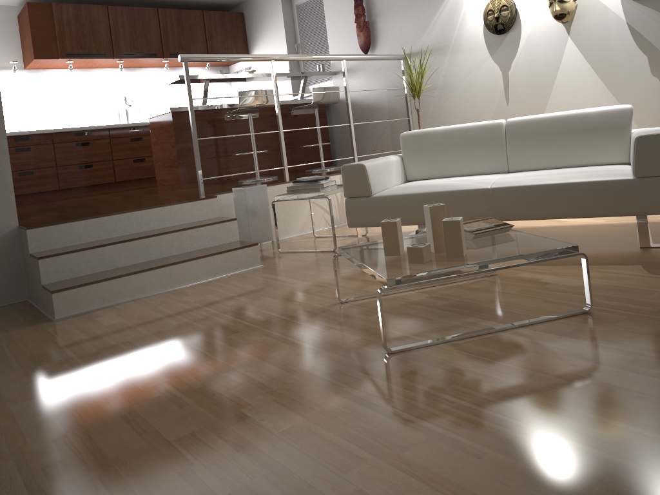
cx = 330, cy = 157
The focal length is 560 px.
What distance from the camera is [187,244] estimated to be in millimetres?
3542

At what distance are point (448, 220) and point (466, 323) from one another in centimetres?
39

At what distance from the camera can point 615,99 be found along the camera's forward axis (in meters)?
3.98

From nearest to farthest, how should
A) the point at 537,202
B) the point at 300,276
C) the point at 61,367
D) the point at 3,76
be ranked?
the point at 61,367
the point at 537,202
the point at 300,276
the point at 3,76

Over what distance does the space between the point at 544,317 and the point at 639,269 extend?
772 millimetres

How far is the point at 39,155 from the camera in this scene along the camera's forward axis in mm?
6201

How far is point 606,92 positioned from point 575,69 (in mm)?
291

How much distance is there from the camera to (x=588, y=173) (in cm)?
298

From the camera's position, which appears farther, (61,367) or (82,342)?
(82,342)

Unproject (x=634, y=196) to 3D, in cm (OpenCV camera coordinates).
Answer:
(148, 19, 274)

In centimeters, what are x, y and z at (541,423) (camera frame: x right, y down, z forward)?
(50, 63, 133)

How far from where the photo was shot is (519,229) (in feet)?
12.3

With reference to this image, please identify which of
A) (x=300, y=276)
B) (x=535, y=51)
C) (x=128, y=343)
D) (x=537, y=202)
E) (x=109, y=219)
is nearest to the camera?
(x=128, y=343)

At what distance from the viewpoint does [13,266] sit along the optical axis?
340 cm

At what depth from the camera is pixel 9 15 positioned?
6675 mm

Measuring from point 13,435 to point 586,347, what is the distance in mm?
1711

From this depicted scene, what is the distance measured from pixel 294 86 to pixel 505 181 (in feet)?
14.5

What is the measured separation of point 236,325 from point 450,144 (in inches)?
79.1

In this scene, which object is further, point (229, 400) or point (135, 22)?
point (135, 22)

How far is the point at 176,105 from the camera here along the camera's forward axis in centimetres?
785

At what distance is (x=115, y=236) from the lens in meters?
3.52

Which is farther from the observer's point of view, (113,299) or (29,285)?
(29,285)

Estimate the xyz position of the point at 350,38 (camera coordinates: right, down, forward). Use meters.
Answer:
(0.22, -1.29, 6.15)
